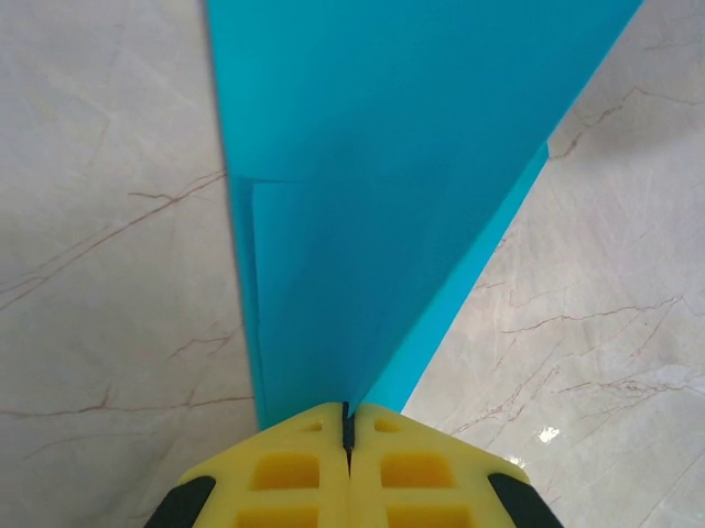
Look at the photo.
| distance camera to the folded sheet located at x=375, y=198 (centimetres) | 10.7 |
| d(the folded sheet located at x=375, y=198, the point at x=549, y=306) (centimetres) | 7.0 |
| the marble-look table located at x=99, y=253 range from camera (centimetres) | 7.7 |
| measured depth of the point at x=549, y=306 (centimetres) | 13.6 |
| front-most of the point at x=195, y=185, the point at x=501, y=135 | point at x=195, y=185 |
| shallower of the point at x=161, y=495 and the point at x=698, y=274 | point at x=161, y=495 |
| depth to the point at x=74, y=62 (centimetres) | 7.5 |
